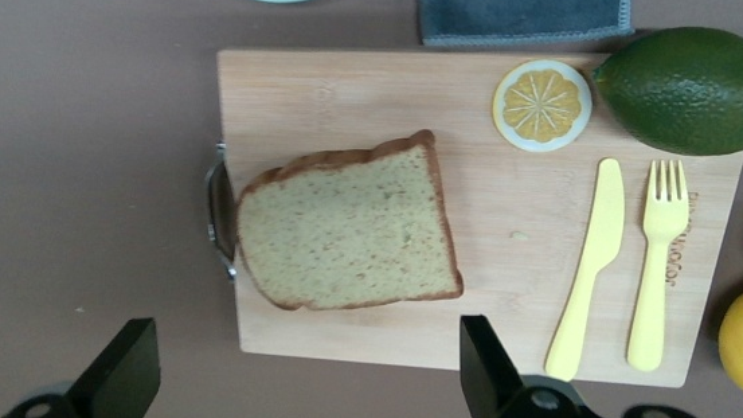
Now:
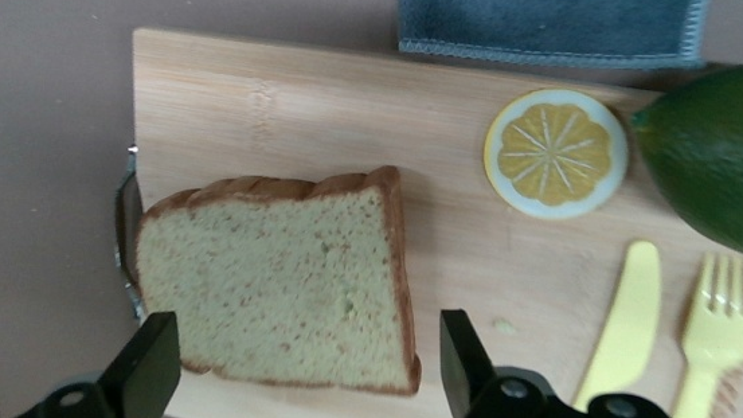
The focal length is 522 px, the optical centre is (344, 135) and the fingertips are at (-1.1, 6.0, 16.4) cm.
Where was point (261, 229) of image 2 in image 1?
[336, 189]
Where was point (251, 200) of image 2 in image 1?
[328, 168]
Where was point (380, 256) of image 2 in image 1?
[427, 195]
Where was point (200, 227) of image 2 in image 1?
[289, 195]
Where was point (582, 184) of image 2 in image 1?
[563, 124]
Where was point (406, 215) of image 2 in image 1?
[440, 164]
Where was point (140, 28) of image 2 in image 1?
[223, 50]
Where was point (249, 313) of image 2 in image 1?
[331, 255]
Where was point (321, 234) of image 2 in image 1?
[382, 186]
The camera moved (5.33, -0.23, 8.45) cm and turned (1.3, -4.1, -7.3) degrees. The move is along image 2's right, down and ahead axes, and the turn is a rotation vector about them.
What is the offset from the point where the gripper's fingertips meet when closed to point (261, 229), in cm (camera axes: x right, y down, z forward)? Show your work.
In image 1: (336, 189)
Lens distortion: small
Corrected for the turn = (336, 189) rotated by (-1.3, 4.1, 7.3) degrees = (366, 202)
Shift in x = 366 - 261 = 105 px
Pixels from centre = 366 - 344 = 22 px
Depth = (focal length · move right - pixels from centre · move ahead) / shift = (522 · 5.33 - 22 · 8.45) / 105 = (2782.26 - 185.9) / 105 = 2596.36 / 105 = 24.7 cm
Right of the camera = (x - centre x) · depth / focal length = (261 - 344) · 24.7 / 522 = -3.9 cm
Down from the camera = (y - centre y) · depth / focal length = (229 - 135) · 24.7 / 522 = 4.4 cm
Offset = (right, down, depth) - fingertips = (-3.9, 4.4, 24.7) - (-1.1, 6.0, 16.4) = (-2.8, -1.6, 8.3) cm
Is that point where the fingertips would close? no
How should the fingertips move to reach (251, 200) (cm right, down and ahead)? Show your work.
In image 1: (328, 168)
Lens distortion: small
Corrected for the turn = (328, 168) rotated by (-1.3, 4.1, 7.3) degrees = (360, 180)
Shift in x = 360 - 251 = 109 px
Pixels from centre = 360 - 344 = 16 px
Depth = (focal length · move right - pixels from centre · move ahead) / shift = (522 · 5.33 - 16 · 8.45) / 109 = (2782.26 - 135.2) / 109 = 2647.06 / 109 = 24.3 cm
Right of the camera = (x - centre x) · depth / focal length = (251 - 344) · 24.3 / 522 = -4.3 cm
Down from the camera = (y - centre y) · depth / focal length = (200 - 135) · 24.3 / 522 = 3.0 cm
Offset = (right, down, depth) - fingertips = (-4.3, 3.0, 24.3) - (-1.1, 6.0, 16.4) = (-3.2, -3.0, 7.9) cm
Is that point where the fingertips would close? no
